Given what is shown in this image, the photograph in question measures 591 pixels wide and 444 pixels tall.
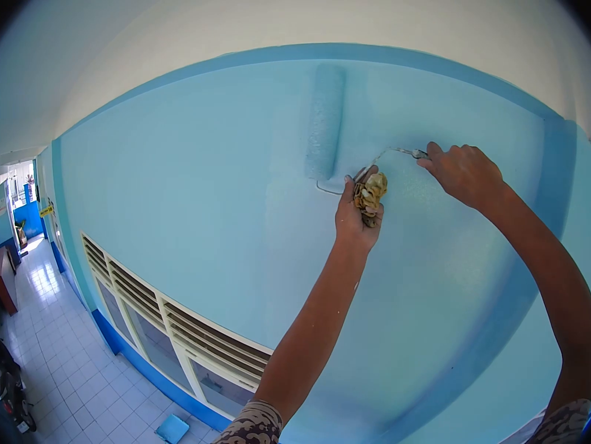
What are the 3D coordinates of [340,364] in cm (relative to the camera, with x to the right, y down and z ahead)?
(14.2, 44.7, 60.6)

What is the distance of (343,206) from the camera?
367mm

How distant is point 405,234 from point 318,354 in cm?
32.1

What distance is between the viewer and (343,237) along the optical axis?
34.4 cm

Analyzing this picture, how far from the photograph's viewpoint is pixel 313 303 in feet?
1.030

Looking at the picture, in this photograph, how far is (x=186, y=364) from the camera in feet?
3.561

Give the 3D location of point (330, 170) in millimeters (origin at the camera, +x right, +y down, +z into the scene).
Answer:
(69, -101, 435)

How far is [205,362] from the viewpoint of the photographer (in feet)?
3.189

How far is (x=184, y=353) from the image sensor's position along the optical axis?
3.396 feet

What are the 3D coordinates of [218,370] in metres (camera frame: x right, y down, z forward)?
(-0.401, 0.765, 0.951)

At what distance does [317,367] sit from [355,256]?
0.180m

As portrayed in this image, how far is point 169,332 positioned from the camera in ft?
3.371

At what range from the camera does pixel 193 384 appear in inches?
47.38

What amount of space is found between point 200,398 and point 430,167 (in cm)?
201.0

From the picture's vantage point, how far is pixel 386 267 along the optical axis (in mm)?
502
